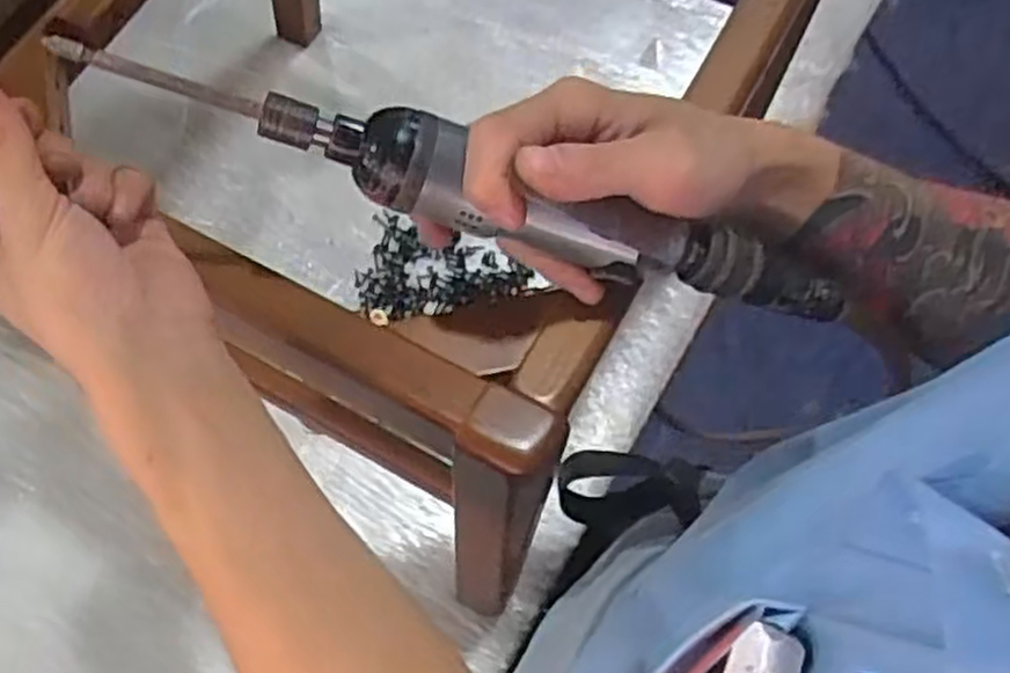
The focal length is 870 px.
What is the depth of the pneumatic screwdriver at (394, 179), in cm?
34.5
